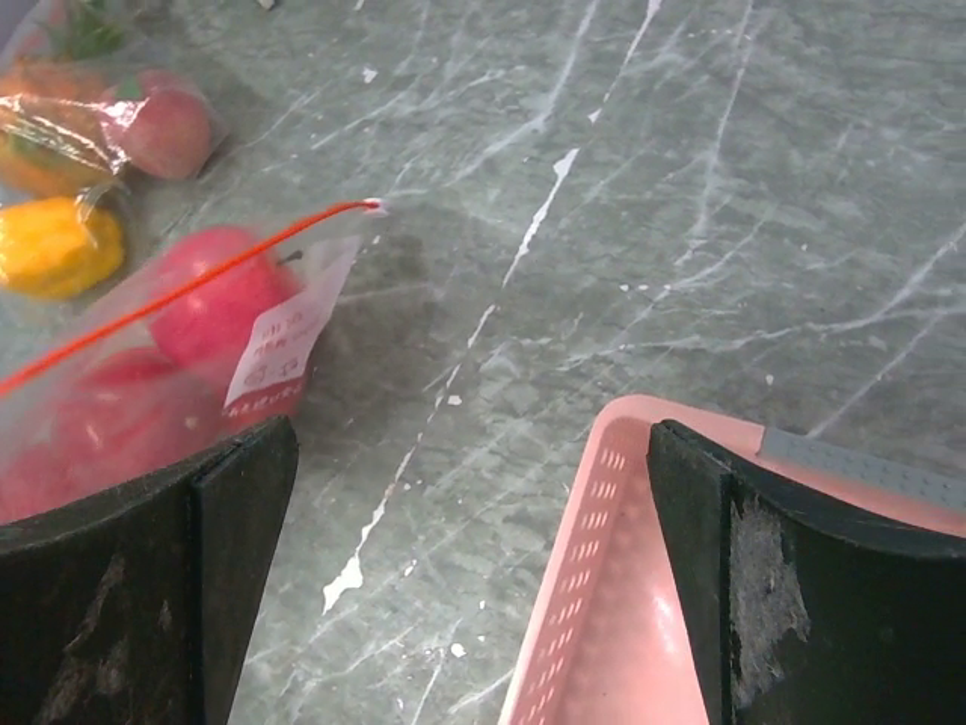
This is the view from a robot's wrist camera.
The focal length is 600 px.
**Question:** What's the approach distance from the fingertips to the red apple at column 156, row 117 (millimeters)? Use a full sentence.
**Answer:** Along where the gripper points, the separation between its tips and the red apple at column 156, row 117 is 317 mm.

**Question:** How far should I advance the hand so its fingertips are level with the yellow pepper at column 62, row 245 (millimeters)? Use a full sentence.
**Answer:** The approach-axis offset between the TCP and the yellow pepper at column 62, row 245 is 255 mm.

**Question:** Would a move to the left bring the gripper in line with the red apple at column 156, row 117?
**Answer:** yes

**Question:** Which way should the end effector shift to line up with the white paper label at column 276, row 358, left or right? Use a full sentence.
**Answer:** For alignment with the white paper label at column 276, row 358, the direction of travel is left.

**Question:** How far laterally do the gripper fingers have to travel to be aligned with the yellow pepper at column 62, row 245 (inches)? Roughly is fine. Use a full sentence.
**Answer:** Measured sideways from the fingers, the position of the yellow pepper at column 62, row 245 is 12 in left.

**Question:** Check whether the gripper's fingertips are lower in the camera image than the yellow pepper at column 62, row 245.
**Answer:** Yes.

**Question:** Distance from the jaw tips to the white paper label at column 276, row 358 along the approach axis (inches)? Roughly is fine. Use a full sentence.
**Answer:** To be level with the white paper label at column 276, row 358, the gripper must still advance 5 in.

